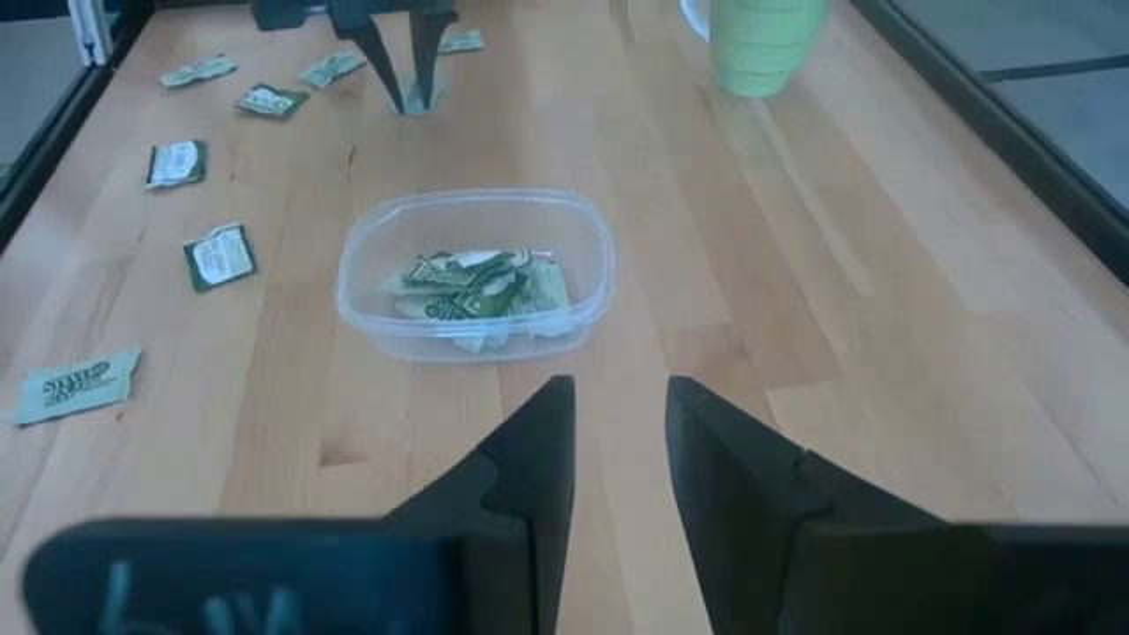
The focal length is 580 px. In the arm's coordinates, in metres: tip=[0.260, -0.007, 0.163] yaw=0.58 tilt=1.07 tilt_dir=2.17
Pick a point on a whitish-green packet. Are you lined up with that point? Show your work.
Whitish-green packet: at (89, 385)
Where the gripper would land, going straight down: (601, 625)
Error right in the picture ≈ -0.281 m
Error up in the picture ≈ 0.117 m
Picture right, in the arm's axes = (cos(yaw), sin(yaw)) = (cos(0.58), sin(0.58)) = (0.836, 0.548)
Picture up, in the arm's axes = (-sin(yaw), cos(yaw)) = (-0.548, 0.836)
Move = error right × picture right + error up × picture up = -0.281 × (0.836, 0.548) + 0.117 × (-0.548, 0.836) = (-0.299, -0.056) m
New position = tip + move = (0.260, -0.007) + (-0.299, -0.056) = (-0.039, -0.063) m
Distance to move = √((-0.299)² + (-0.056)²) = 0.304 m
Lined up (within 0.02 m)? 0.304 ≥ 0.02, so no
